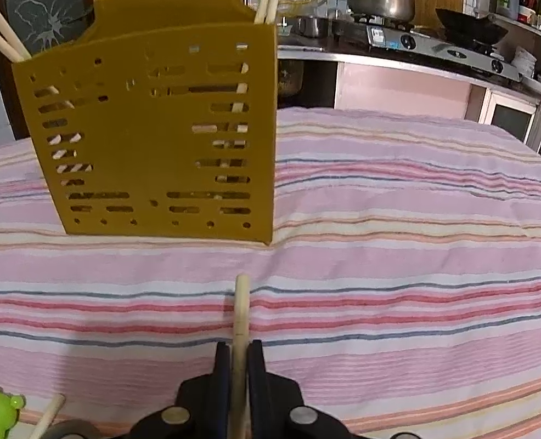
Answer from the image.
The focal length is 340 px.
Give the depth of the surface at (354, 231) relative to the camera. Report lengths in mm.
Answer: Somewhere near 213mm.
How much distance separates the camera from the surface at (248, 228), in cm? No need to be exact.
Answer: I'd say 21cm.
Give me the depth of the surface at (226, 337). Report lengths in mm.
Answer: Somewhere near 149mm.
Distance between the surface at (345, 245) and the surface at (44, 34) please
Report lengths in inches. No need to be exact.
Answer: Around 65in.
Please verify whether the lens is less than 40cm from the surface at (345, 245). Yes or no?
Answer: yes
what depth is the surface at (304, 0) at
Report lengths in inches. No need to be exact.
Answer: I'd estimate 47in.
